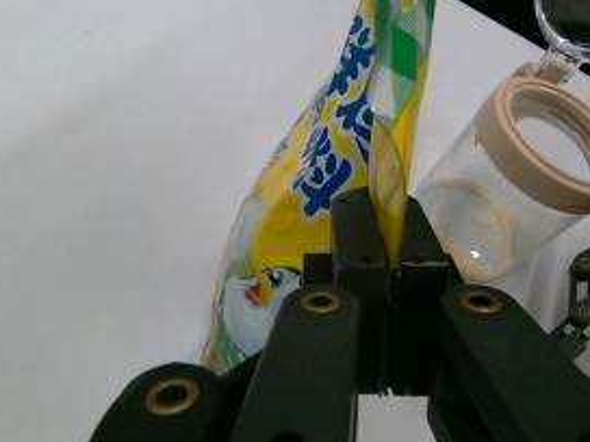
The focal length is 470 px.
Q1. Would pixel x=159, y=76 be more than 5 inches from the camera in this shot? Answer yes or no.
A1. Yes

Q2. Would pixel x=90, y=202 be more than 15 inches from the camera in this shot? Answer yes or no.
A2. No

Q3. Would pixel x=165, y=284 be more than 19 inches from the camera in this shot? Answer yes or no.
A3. No

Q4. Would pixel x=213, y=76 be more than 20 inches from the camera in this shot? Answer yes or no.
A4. No

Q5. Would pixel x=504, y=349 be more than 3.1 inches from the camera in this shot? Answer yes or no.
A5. No

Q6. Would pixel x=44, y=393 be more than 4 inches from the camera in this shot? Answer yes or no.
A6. Yes

